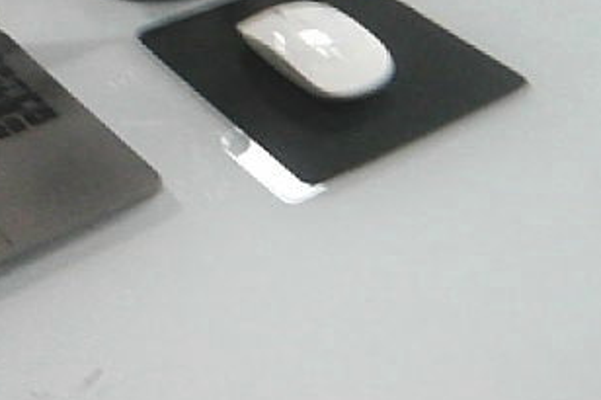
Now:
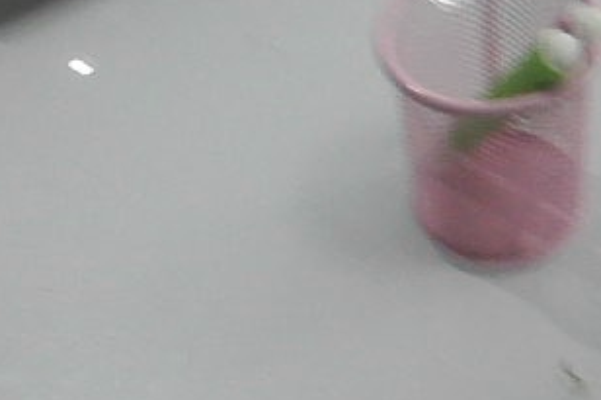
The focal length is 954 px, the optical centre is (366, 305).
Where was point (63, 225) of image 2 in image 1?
out of view
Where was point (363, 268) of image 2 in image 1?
out of view
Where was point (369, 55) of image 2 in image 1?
out of view
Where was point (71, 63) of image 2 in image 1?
out of view
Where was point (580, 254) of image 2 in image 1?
out of view
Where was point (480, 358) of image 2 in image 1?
out of view
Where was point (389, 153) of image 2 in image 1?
out of view
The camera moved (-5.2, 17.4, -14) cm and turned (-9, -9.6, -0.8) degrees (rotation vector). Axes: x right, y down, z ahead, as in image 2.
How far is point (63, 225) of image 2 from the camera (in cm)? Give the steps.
Same point in image 1: out of view, so can't triangulate
Depth by eye ≈ 48.8 cm
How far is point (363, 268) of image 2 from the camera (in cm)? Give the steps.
Same point in image 1: out of view, so can't triangulate
Depth by eye ≈ 44.6 cm
